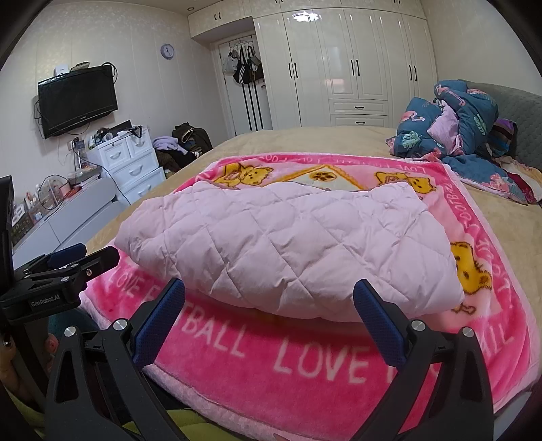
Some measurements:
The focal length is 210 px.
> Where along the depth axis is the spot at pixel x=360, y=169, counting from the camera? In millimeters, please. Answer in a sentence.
From the lens, the spot at pixel x=360, y=169 is about 687 millimeters away.
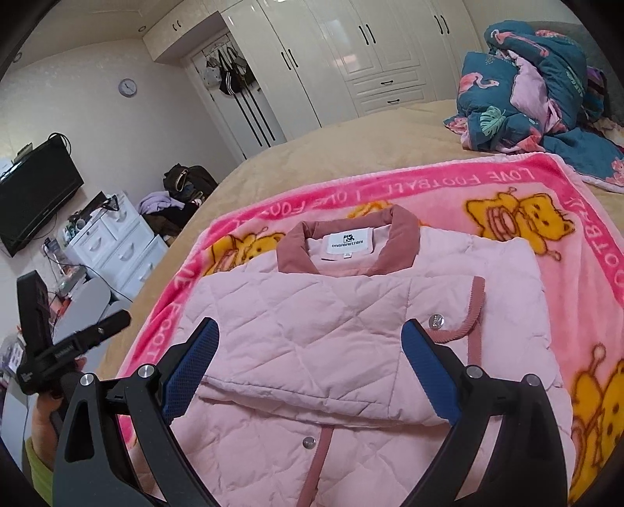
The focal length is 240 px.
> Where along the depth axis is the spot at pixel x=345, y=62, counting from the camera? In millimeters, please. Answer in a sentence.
From the lens, the spot at pixel x=345, y=62 is about 1714 millimeters away.
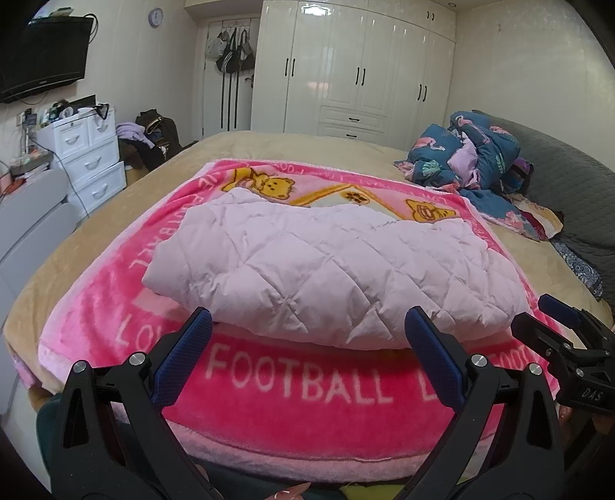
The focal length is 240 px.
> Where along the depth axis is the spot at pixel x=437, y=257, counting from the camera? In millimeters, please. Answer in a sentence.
From the lens, the spot at pixel x=437, y=257 is about 326 millimeters away.
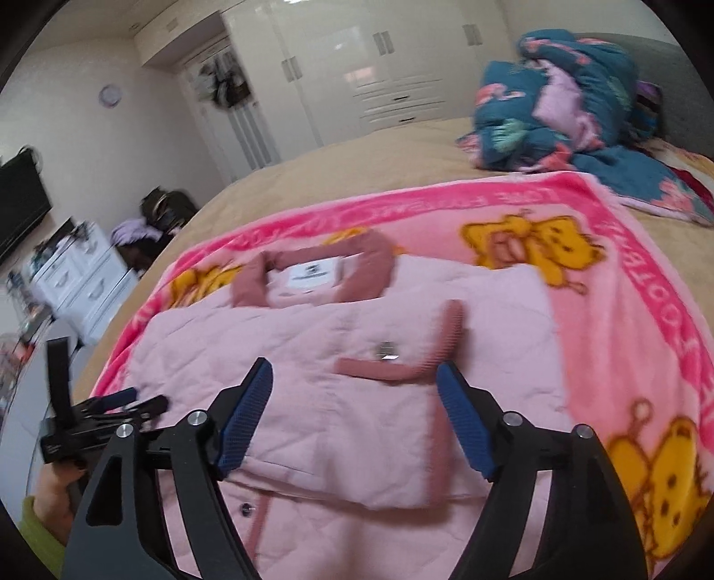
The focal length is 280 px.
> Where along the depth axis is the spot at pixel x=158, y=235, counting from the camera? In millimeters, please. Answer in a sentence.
From the lens, the spot at pixel x=158, y=235 is about 1411 millimeters away.
